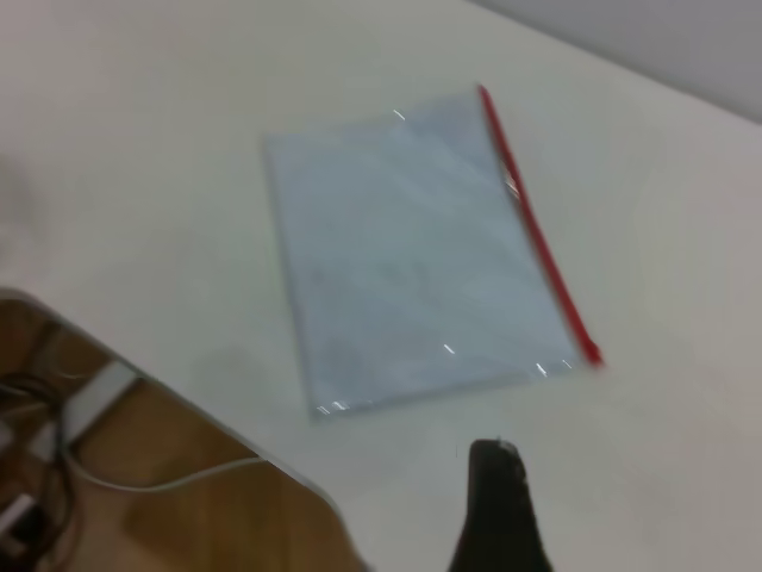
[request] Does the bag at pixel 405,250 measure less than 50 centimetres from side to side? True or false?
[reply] True.
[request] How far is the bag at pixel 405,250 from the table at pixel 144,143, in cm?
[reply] 27.9 centimetres.
